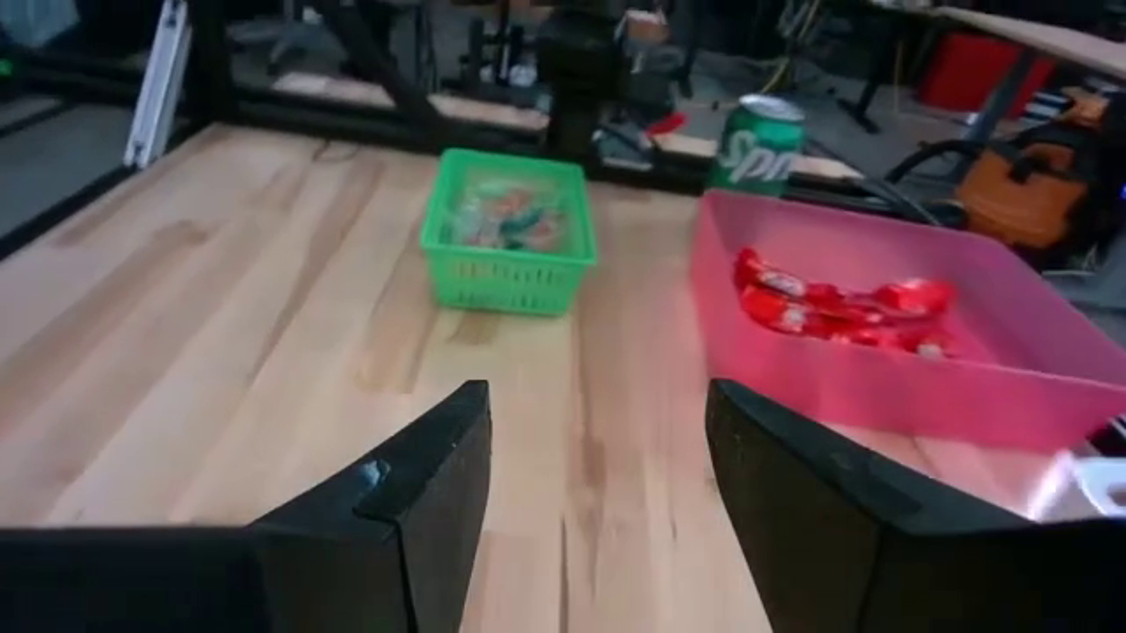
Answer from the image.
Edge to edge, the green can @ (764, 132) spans 0.061 meters.
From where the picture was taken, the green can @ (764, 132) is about 0.456 meters away.
